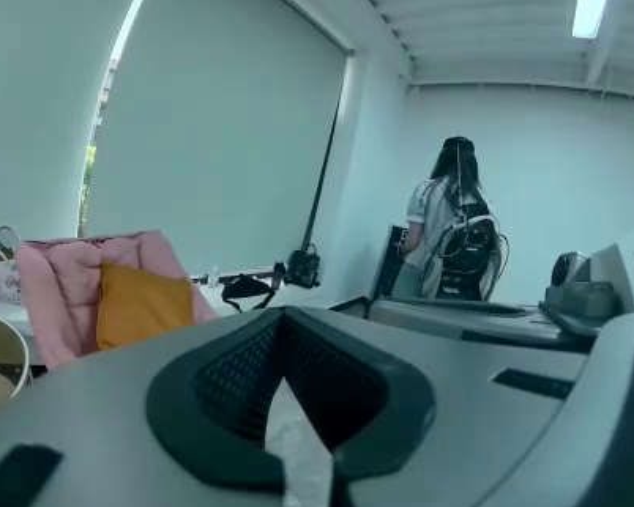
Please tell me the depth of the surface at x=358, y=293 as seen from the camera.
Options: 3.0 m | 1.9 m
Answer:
3.0 m
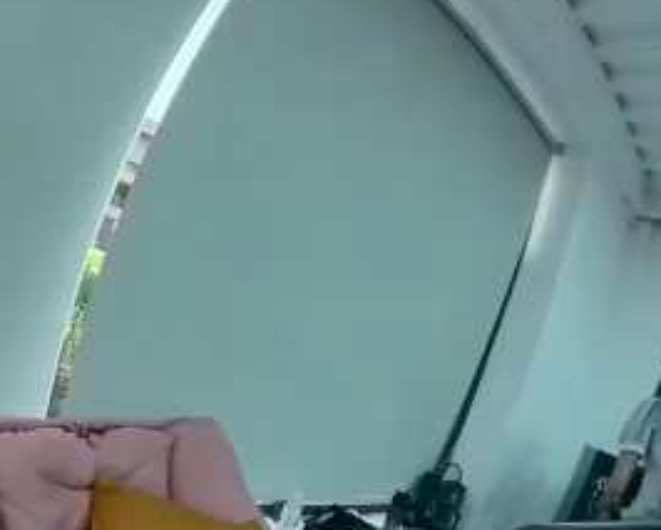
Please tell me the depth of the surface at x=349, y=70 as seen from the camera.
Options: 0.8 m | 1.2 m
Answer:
1.2 m
